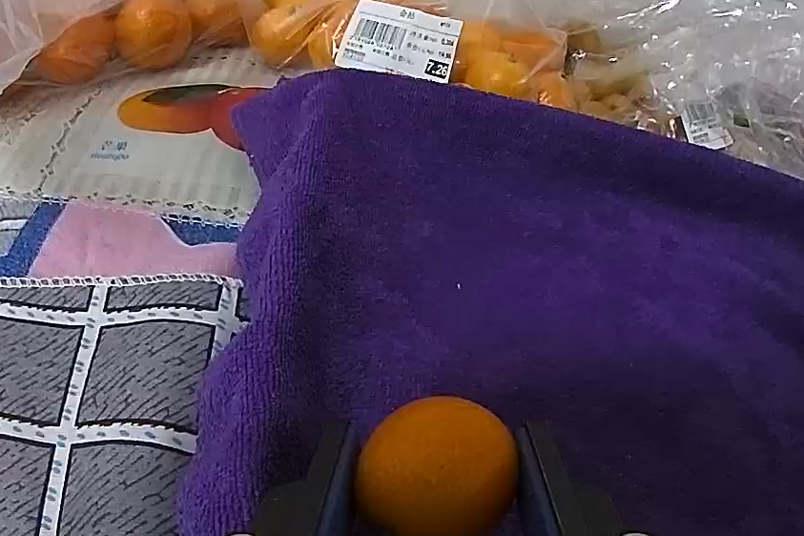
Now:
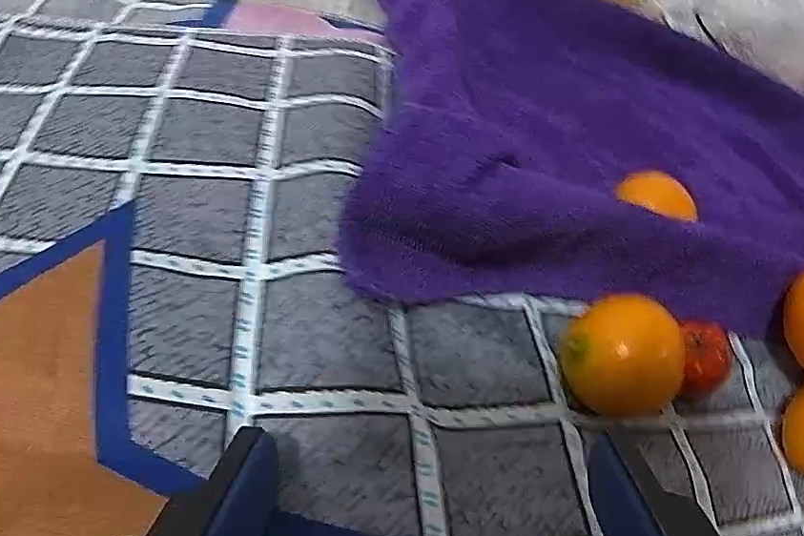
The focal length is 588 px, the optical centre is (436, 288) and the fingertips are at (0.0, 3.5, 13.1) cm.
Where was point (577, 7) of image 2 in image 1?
[542, 134]
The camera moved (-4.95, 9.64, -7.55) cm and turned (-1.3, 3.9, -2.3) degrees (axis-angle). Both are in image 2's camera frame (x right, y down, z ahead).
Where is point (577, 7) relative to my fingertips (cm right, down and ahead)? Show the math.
Same point in image 1: (542, 134)
Lens distortion: too large to triangulate
Estimated depth ≈ 29.8 cm
Right of the camera ≈ 8.0 cm
Down from the camera ≈ -15.9 cm
From the fingertips = (right, down, depth) - fingertips = (8.0, -15.9, 29.8) - (0.0, 3.5, 13.1) = (8.0, -19.4, 16.7) cm
If I closed now, would that point be between the fingertips? no
